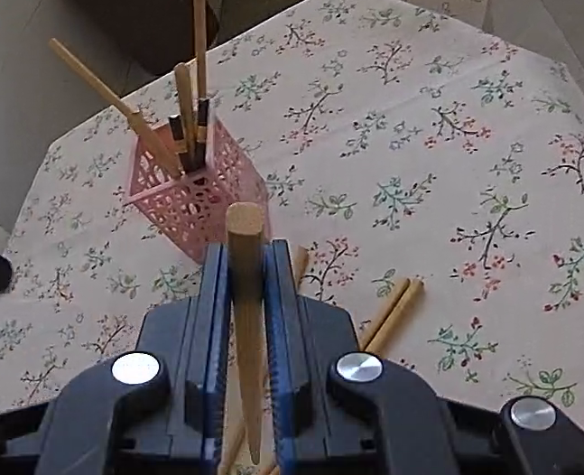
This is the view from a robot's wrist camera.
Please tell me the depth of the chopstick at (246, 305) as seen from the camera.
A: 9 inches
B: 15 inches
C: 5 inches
C: 5 inches
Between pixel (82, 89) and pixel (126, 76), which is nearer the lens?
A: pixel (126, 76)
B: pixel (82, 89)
B: pixel (82, 89)
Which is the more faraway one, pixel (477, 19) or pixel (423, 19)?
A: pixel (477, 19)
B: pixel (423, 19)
A: pixel (477, 19)
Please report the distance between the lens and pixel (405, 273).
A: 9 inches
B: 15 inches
B: 15 inches
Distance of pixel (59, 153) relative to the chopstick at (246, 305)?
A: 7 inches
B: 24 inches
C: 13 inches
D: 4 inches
B: 24 inches
